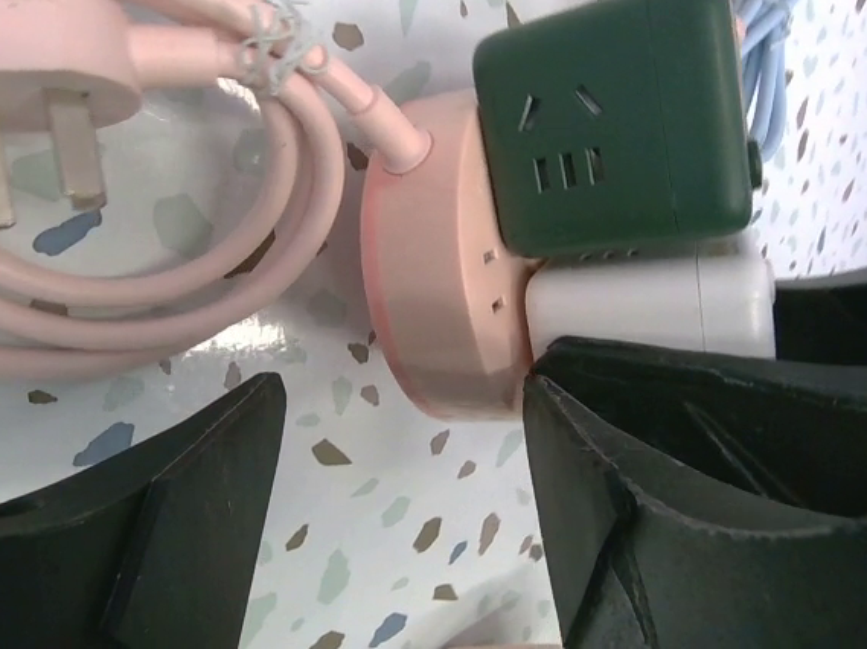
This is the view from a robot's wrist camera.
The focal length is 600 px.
**Question:** How far forward, along the gripper's axis, is the pink three-pin plug located at column 29, row 86 from the tips of the jaws (metres)? Answer in JSON.
**Answer:** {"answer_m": 0.008}

**Question:** The pink three-pin plug located at column 29, row 86 on the left side of the tool? Answer in JSON.
**Answer:** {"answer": true}

